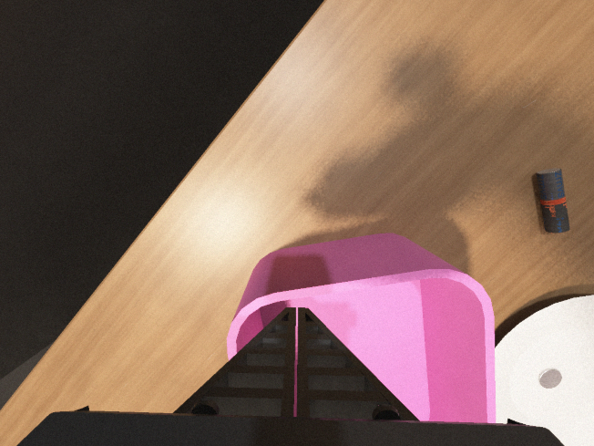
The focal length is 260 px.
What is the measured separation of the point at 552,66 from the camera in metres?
0.19

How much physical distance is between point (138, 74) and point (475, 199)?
35.5cm

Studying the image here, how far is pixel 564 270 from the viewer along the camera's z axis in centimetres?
22.7

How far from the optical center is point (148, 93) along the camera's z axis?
1.015 ft

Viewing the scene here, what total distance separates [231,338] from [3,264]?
36.6 centimetres

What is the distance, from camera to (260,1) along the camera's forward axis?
364 mm

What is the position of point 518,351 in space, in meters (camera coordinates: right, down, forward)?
(0.197, 0.115, 0.233)

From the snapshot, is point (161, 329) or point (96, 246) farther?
point (96, 246)

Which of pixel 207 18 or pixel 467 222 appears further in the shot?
pixel 207 18

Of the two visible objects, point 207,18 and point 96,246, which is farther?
point 96,246

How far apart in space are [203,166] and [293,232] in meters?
0.09

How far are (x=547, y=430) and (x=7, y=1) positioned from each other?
0.29 meters

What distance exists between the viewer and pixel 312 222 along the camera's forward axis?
0.706 ft

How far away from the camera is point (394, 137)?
0.20m

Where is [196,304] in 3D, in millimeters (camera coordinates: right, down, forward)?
(-90, 73, 229)

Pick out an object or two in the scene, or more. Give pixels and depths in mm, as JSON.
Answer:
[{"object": "plate", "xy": [583, 368], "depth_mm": 243}, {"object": "coin", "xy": [549, 378], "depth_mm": 242}, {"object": "battery", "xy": [553, 200], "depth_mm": 201}, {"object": "bin", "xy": [386, 323], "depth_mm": 232}]

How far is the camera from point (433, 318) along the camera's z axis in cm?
21.1

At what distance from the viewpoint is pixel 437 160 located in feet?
0.68
